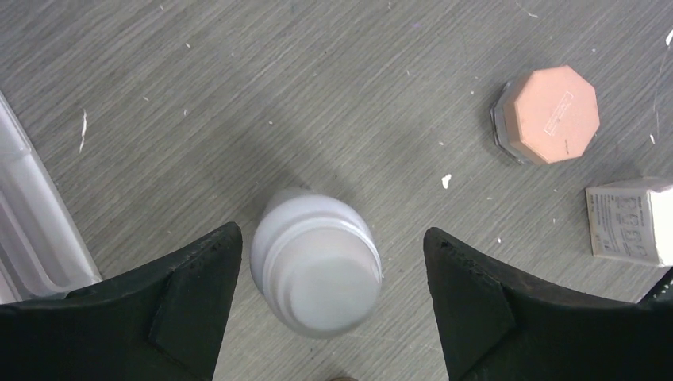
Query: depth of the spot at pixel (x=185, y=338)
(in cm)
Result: Roughly 9.3 centimetres.
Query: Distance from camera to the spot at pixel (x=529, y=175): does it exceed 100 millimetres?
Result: Yes.
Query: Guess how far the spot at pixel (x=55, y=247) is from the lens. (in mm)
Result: Roughly 194 millimetres.
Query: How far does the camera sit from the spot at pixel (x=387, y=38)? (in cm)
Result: Roughly 23.9 centimetres.
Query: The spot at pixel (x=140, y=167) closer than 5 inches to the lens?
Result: No.
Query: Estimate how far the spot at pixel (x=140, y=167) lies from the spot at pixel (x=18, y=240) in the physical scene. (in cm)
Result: Roughly 7.0 centimetres.
